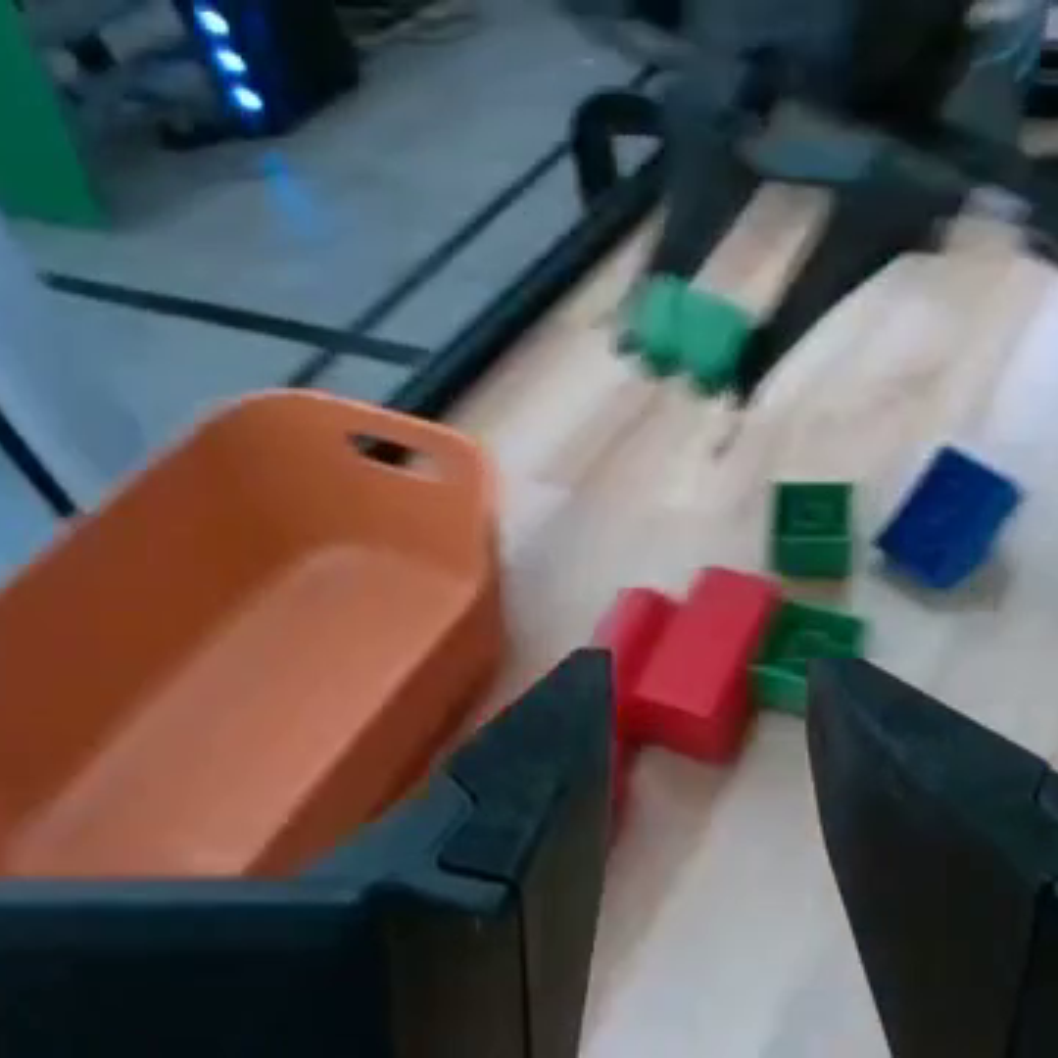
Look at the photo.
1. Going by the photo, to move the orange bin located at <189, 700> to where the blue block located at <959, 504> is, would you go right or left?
right
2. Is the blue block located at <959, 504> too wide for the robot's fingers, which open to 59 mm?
No.
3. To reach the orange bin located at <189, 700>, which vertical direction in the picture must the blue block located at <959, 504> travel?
down
